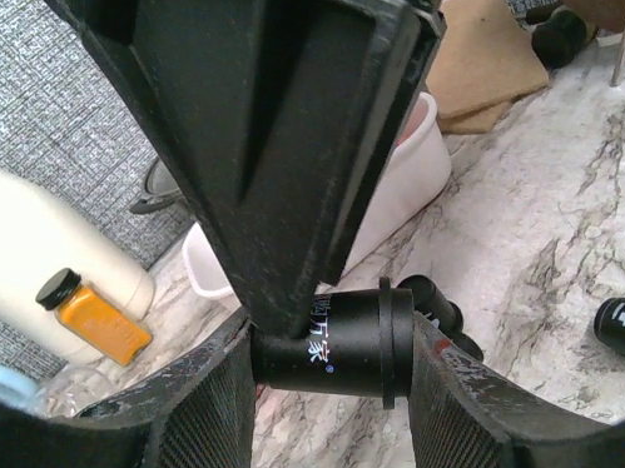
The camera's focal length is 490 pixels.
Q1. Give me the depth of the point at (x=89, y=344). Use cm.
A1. Around 52.7 centimeters.

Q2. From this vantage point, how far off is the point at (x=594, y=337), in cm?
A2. The depth is 24.4 centimeters.

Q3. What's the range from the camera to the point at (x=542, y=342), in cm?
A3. 25.9 centimeters, roughly.

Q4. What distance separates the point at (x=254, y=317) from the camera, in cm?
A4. The depth is 12.1 centimeters.

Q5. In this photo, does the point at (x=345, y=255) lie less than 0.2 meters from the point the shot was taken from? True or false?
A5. True.

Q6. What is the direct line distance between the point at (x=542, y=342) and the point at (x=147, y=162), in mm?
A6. approx 598 millimeters

